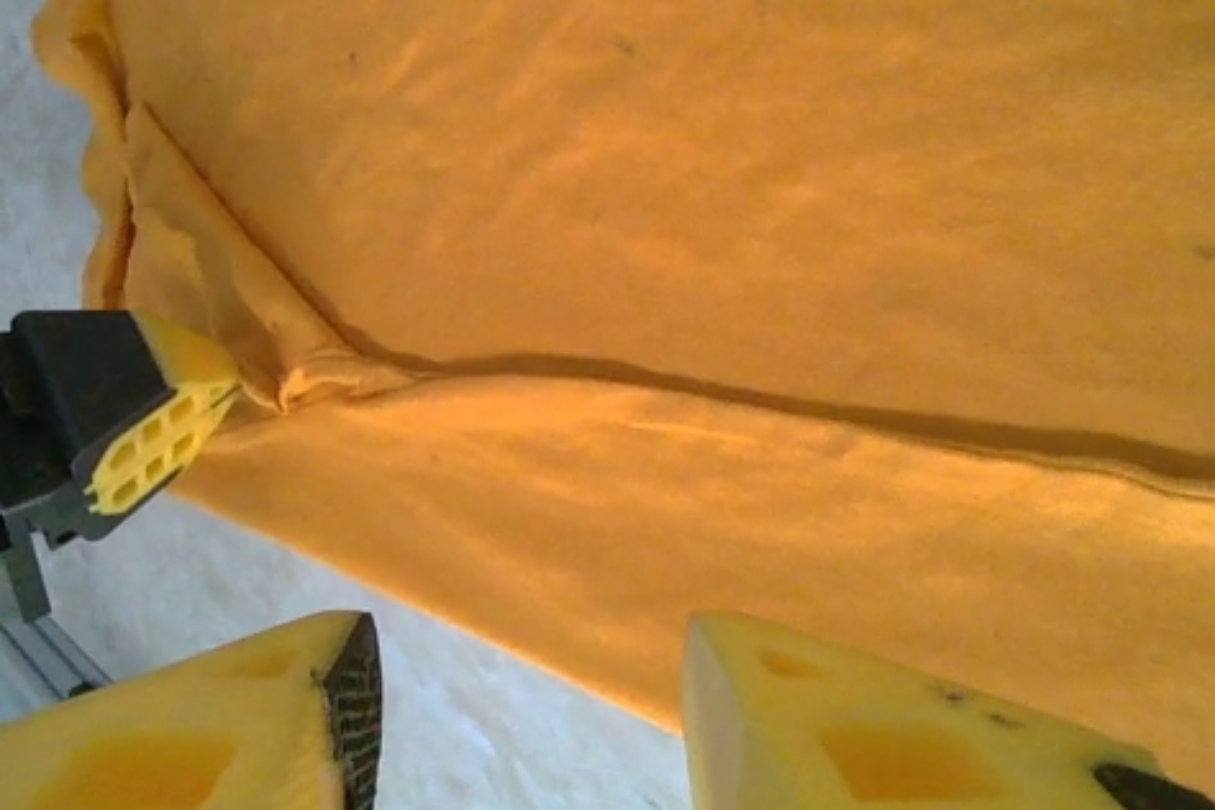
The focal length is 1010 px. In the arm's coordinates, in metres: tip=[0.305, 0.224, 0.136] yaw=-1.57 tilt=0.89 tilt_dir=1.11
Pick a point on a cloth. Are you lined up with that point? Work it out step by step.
Cloth: pixel (719, 116)
Going straight down, the gripper lands at: (1043, 434)
Offset right in the picture ≈ -0.069 m
Offset up in the picture ≈ 0.059 m
Picture right, in the arm's axes = (cos(yaw), sin(yaw)) = (cos(-1.57), sin(-1.57)) = (0.001, -1.000)
Picture up, in the arm's axes = (-sin(yaw), cos(yaw)) = (1.000, 0.001)
Move = offset right · picture right + offset up · picture up = -0.069 · (0.001, -1.000) + 0.059 · (1.000, 0.001) = (0.059, 0.069) m
New position = tip + move = (0.305, 0.224) + (0.059, 0.069) = (0.364, 0.293) m
Distance to move = √(0.059² + 0.069²) = 0.091 m
Lined up (within 0.02 m)? 0.091 ≥ 0.02, so no
